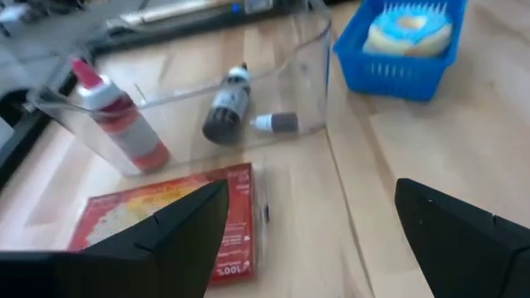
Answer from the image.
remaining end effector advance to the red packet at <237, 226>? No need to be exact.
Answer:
The red packet at <237, 226>: 9 cm.
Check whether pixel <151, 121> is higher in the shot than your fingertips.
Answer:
Yes.
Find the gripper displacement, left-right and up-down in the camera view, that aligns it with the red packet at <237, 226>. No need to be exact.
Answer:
5 cm to the left and 8 cm down should do it.
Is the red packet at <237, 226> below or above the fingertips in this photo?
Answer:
In the photo, the red packet at <237, 226> is below the fingertips.
